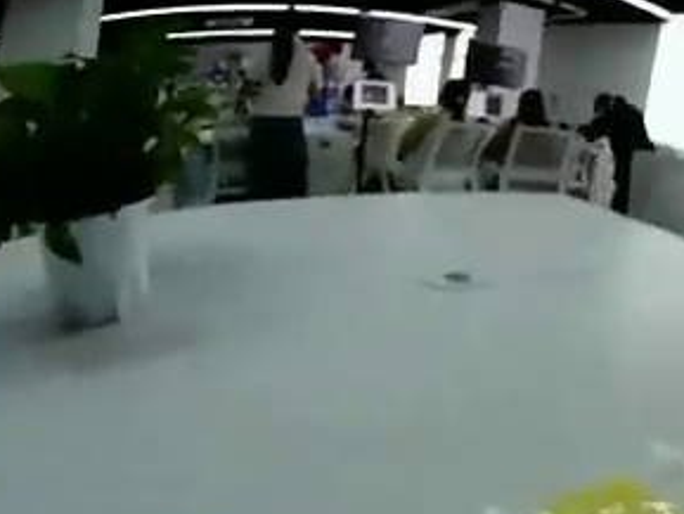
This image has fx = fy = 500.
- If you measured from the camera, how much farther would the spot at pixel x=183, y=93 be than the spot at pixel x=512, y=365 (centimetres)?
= 13.2
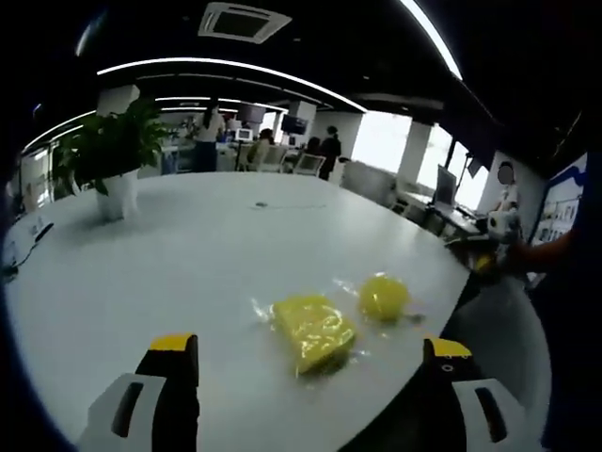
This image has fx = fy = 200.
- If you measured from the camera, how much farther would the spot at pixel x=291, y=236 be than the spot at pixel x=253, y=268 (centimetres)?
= 13.5
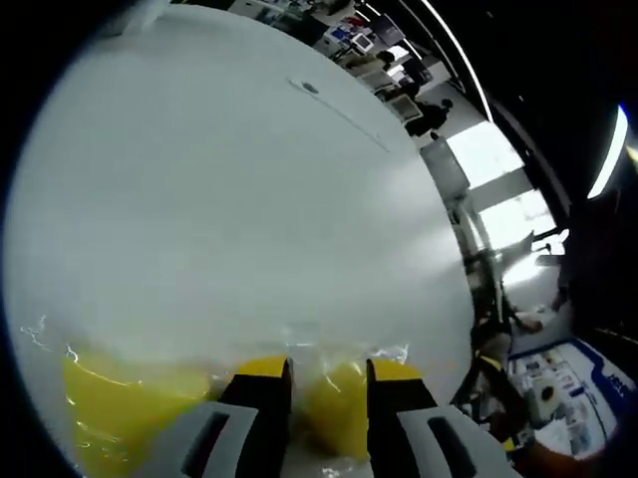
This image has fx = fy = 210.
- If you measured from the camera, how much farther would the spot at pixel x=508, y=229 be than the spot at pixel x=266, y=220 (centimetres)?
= 293.2
